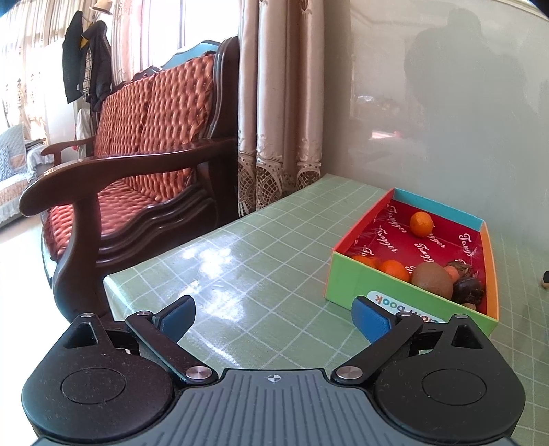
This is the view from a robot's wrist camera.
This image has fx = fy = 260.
The distance from the camera to the spot at pixel <155, 296> is 9.5 in.
The z-distance from the camera to the spot at pixel <363, 288> is 8.3 in.
Between the spot at pixel <271, 246> and the spot at pixel <103, 127>, the object deeper in the scene is the spot at pixel <103, 127>.
The distance from the camera to the spot at pixel <80, 230> comes out to 17.1 in.
